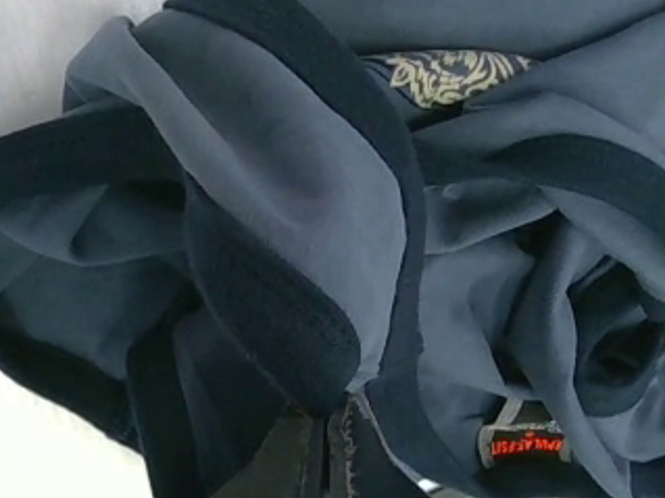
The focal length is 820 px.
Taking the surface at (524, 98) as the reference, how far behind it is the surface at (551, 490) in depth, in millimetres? The gap is 75 millimeters.
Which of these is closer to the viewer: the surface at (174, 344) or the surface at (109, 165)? The surface at (109, 165) is in front.
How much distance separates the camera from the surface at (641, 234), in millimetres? 237 millimeters.
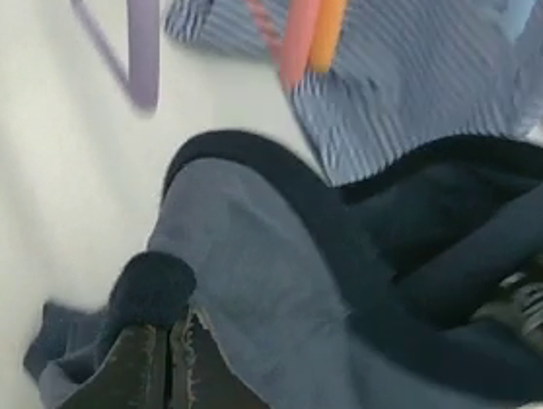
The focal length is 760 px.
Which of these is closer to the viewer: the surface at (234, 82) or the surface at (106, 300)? The surface at (106, 300) is in front.
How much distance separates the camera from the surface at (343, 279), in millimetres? 184 millimeters.
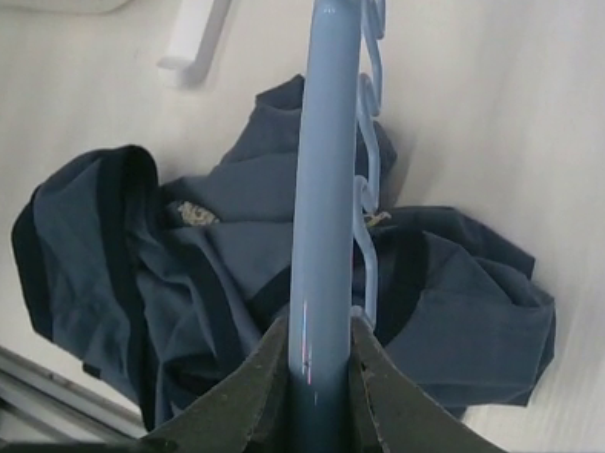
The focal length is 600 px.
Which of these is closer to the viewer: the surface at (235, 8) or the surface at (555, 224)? The surface at (555, 224) is in front.
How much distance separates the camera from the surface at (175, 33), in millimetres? 481 millimeters.
